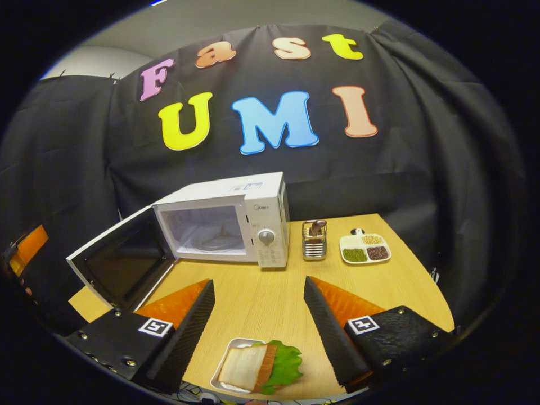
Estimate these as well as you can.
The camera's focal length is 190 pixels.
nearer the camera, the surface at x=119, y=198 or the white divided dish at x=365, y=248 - The white divided dish at x=365, y=248.
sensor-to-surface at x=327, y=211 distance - 78 cm.
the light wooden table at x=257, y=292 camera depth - 39 cm.
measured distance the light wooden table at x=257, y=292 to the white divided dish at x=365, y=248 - 35 cm.
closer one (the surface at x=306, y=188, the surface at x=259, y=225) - The surface at x=259, y=225.
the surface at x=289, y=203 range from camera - 79 cm.
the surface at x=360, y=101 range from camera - 62 cm.
